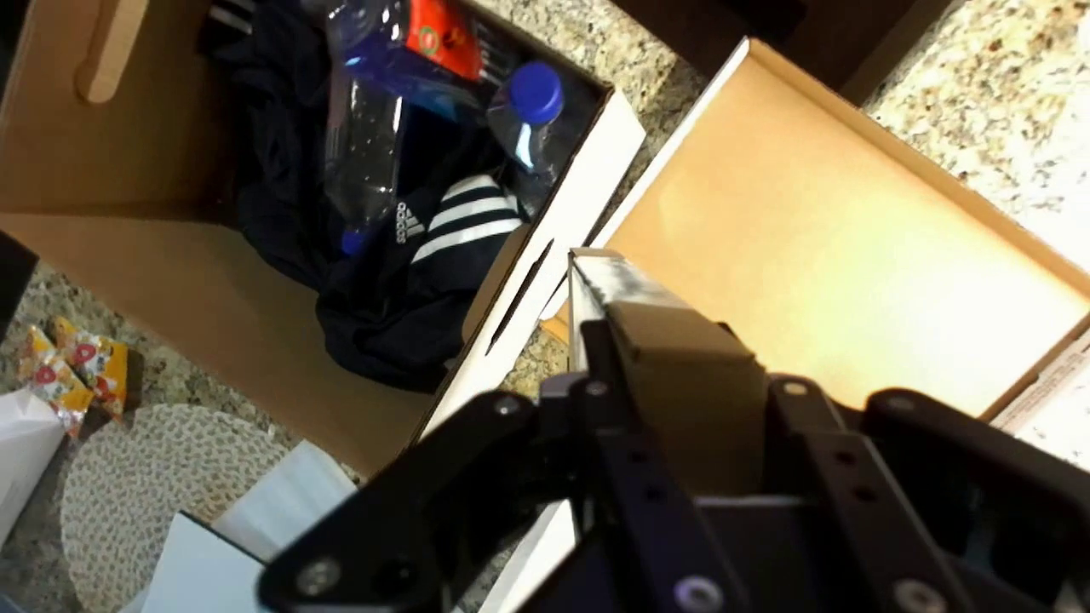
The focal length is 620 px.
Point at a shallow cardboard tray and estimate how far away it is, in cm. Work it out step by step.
Location: (809, 239)
Edge pixels: (671, 136), (1015, 382)
Span in the image = √((1015 - 671)² + (382 - 136)²) = 423 px
Real span ≈ 39.0 cm
Depth = focal length · real span / span in the image = 620 · 39.0 / 423 = 57.2 cm
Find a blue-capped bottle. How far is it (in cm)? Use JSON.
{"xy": [534, 106], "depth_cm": 34.8}
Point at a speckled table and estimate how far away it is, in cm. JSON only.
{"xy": [979, 120], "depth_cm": 54.6}
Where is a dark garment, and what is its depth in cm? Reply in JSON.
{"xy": [375, 332], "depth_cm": 54.2}
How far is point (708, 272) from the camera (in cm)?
61.1
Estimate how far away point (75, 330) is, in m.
0.645
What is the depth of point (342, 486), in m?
0.621
